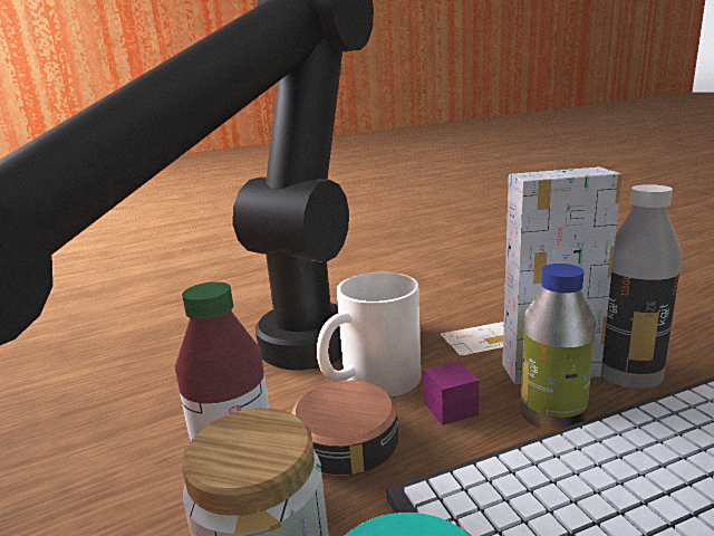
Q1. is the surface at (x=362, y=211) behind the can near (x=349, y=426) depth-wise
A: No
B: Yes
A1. B

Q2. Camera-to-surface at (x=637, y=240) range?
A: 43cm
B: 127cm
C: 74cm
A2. A

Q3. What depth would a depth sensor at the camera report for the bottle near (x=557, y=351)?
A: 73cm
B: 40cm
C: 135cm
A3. B

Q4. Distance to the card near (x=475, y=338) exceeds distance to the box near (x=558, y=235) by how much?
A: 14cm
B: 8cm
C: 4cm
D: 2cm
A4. A

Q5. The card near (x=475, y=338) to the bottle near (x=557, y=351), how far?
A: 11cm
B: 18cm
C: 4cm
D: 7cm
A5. B

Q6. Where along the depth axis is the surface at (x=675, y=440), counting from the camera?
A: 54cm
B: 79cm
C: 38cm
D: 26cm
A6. C

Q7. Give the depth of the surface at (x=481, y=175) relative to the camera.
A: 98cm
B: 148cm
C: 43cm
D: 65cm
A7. B

